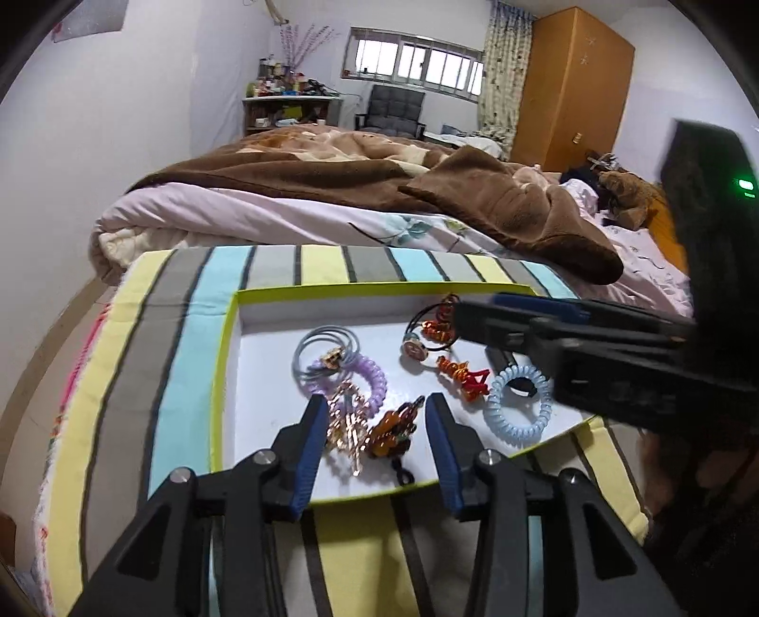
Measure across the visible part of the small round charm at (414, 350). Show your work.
Real span: about 2.3 cm
Edges: (405, 336), (421, 361)
Span in the image = sqrt((421 - 405)^2 + (361 - 336)^2) = 30 px
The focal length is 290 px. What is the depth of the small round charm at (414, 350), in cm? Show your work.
Distance from the camera = focal length * real span / span in the image = 290 * 2.3 / 30 = 22.2 cm
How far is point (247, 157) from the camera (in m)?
0.569
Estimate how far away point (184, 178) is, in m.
0.453
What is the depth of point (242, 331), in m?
0.212
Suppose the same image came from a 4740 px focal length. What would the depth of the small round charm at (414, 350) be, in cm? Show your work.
Distance from the camera = focal length * real span / span in the image = 4740 * 2.3 / 30 = 363.4 cm
